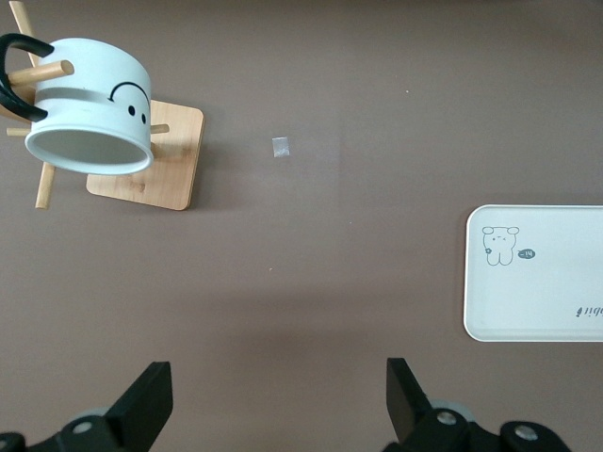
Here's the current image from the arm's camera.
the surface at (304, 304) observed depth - 58 centimeters
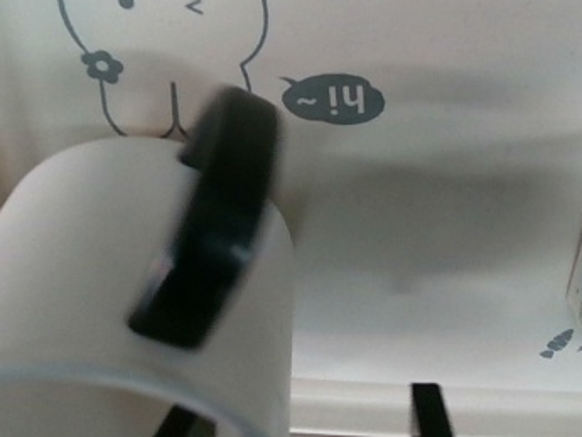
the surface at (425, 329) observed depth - 24 centimeters
